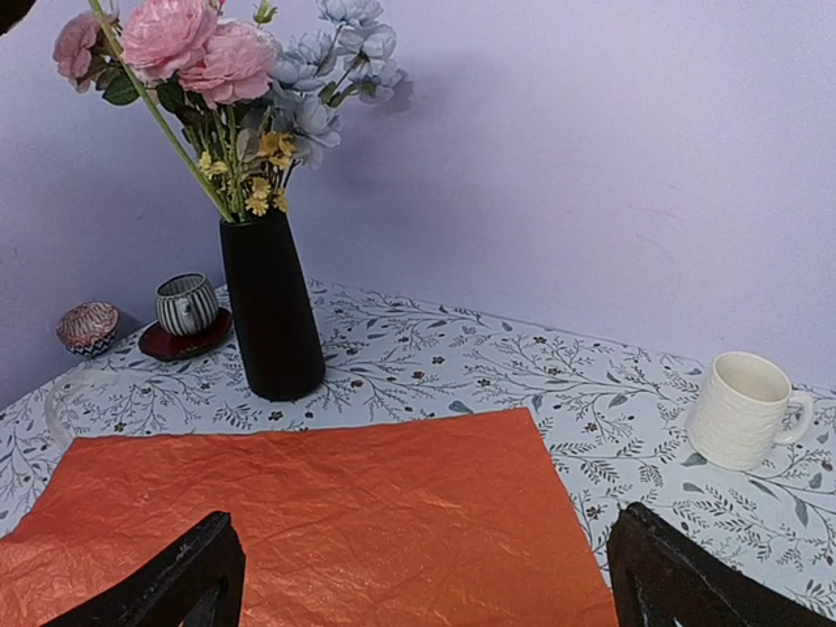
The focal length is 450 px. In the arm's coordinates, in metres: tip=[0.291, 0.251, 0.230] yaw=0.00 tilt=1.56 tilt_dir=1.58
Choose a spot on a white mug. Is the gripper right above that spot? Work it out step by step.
White mug: pixel (741, 412)
Going straight down, the gripper lands: below the picture
Error right in the picture ≈ 0.282 m
Error up in the picture ≈ 0.191 m
Picture right, in the arm's axes = (cos(yaw), sin(yaw)) = (cos(0.00), sin(0.00)) = (1.000, 0.000)
Picture up, in the arm's axes = (-sin(yaw), cos(yaw)) = (0.000, 1.000)
Move = error right · picture right + error up · picture up = 0.282 · (1.000, 0.000) + 0.191 · (0.000, 1.000) = (0.282, 0.191) m
Target = tip + move = (0.291, 0.251) + (0.282, 0.191) = (0.573, 0.442) m
Distance to move = √(0.282² + 0.191²) = 0.341 m
Lined up (within 0.02 m)? 0.341 ≥ 0.02, so no
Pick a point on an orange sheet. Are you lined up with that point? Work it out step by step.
Orange sheet: pixel (340, 521)
Going straight down, the gripper lands: below the picture
Error right in the picture ≈ -0.082 m
Error up in the picture ≈ 0.170 m
Picture right, in the arm's axes = (cos(yaw), sin(yaw)) = (cos(0.00), sin(0.00)) = (1.000, 0.000)
Picture up, in the arm's axes = (-sin(yaw), cos(yaw)) = (0.000, 1.000)
Move = error right · picture right + error up · picture up = -0.082 · (1.000, 0.000) + 0.170 · (0.000, 1.000) = (-0.082, 0.170) m
Target = tip + move = (0.291, 0.251) + (-0.082, 0.170) = (0.209, 0.421) m
Distance to move = √((-0.082)² + 0.170²) = 0.189 m
Lined up (within 0.02 m)? 0.189 ≥ 0.02, so no
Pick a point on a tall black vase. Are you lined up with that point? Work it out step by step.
Tall black vase: pixel (271, 307)
Going straight down, the gripper lands: below the picture
Error right in the picture ≈ -0.163 m
Error up in the picture ≈ 0.343 m
Picture right, in the arm's axes = (cos(yaw), sin(yaw)) = (cos(0.00), sin(0.00)) = (1.000, 0.000)
Picture up, in the arm's axes = (-sin(yaw), cos(yaw)) = (0.000, 1.000)
Move = error right · picture right + error up · picture up = -0.163 · (1.000, 0.000) + 0.343 · (0.000, 1.000) = (-0.163, 0.343) m
Target = tip + move = (0.291, 0.251) + (-0.163, 0.343) = (0.128, 0.594) m
Distance to move = √((-0.163)² + 0.343²) = 0.380 m
Lined up (within 0.02 m)? 0.380 ≥ 0.02, so no
